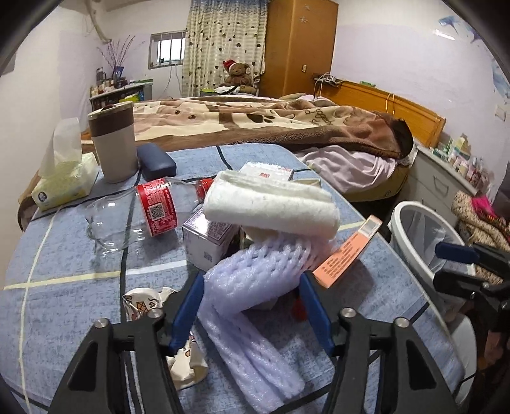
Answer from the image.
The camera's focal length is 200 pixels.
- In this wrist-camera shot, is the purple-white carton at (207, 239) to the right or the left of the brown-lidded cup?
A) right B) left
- A
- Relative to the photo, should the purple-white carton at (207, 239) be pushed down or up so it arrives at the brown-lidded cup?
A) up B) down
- A
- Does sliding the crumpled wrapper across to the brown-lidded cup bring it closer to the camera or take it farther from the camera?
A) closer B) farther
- B
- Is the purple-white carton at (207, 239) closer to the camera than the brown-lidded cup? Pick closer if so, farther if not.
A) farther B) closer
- B
